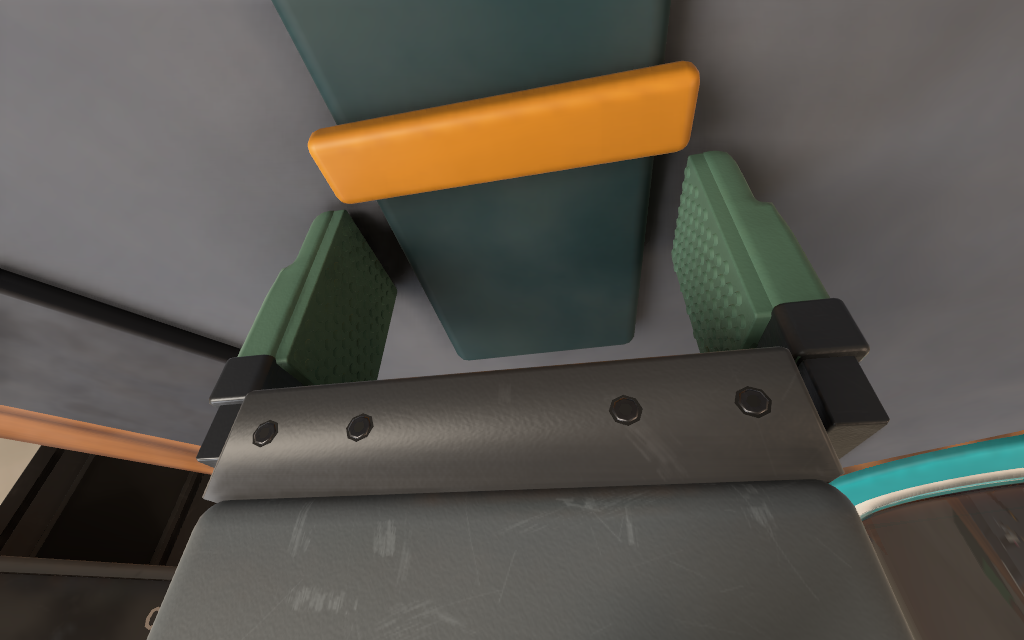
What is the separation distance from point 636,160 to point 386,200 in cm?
6.5

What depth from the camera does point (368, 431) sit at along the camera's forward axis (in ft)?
0.22

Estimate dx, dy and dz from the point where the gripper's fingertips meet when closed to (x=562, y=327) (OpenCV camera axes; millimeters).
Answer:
(17, 30, 29)

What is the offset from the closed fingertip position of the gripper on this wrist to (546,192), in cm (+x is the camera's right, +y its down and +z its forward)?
(0.7, -0.7, -1.9)

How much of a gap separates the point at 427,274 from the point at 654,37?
86mm

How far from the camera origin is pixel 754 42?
3.57 inches

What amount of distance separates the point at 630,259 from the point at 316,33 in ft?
0.32

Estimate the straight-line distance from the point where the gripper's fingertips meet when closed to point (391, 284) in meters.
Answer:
0.05

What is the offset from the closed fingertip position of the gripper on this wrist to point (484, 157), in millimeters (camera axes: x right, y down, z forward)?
(-8, -10, -35)

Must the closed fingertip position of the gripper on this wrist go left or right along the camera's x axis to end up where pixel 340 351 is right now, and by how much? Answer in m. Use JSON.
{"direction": "left", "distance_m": 0.047}

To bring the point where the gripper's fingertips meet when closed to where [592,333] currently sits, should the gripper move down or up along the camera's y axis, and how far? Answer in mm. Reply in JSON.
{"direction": "down", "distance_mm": 32}

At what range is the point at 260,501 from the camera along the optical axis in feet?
0.21

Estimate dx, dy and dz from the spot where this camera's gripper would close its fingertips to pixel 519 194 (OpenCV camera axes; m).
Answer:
(0.000, -0.006, -0.019)

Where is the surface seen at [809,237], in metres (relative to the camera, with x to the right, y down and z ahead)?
(0.098, -0.027, 0.136)

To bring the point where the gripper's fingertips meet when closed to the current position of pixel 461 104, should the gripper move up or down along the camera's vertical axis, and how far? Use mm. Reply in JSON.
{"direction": "up", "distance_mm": 19}

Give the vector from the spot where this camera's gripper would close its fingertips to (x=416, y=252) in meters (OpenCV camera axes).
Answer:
(-0.031, 0.006, -0.003)

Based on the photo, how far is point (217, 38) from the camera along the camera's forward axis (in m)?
0.09

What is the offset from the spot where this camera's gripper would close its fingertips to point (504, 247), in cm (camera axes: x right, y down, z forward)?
(-0.4, 0.5, -0.4)

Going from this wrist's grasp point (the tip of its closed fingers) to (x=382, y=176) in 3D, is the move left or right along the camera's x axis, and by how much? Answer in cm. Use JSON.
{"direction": "left", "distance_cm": 3.2}

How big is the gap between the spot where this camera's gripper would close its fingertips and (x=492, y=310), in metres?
0.03
